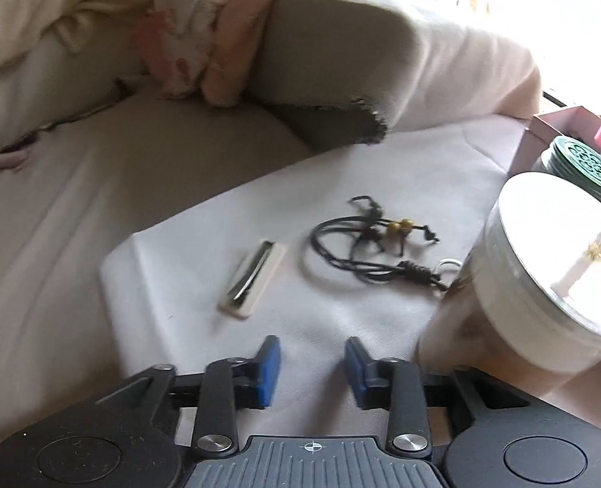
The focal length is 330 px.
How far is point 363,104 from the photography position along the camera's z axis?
0.225 m

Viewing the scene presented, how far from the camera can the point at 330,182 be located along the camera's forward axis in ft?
0.821

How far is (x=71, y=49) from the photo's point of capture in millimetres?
475

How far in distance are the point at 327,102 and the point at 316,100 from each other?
0.081 ft

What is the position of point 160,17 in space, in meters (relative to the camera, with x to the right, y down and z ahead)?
(-0.245, -0.396, 0.440)

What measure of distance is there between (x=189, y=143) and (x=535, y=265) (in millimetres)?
430

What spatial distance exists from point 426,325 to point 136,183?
0.351 m

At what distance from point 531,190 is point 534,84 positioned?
37.0 cm

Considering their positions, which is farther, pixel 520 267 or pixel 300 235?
pixel 300 235

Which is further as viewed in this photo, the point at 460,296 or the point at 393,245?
the point at 393,245

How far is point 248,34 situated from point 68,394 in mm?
480

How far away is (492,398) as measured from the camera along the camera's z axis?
0.070 m

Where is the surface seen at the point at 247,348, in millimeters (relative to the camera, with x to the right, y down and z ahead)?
(-28, 53, 164)

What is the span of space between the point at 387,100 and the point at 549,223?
0.555ft

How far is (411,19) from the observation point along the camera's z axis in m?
0.215

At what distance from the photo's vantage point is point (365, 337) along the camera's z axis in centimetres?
16.8

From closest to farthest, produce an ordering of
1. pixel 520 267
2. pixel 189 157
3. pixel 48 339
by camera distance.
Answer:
pixel 520 267
pixel 48 339
pixel 189 157

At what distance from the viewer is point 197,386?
8.5 cm

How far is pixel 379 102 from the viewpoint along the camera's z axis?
0.727 feet

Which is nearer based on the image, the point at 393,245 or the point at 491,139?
the point at 393,245

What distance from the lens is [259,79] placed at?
1.513 ft

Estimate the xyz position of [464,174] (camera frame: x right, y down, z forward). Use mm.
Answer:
(145, -64, 268)

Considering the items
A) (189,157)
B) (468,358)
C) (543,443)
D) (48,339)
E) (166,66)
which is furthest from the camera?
(166,66)
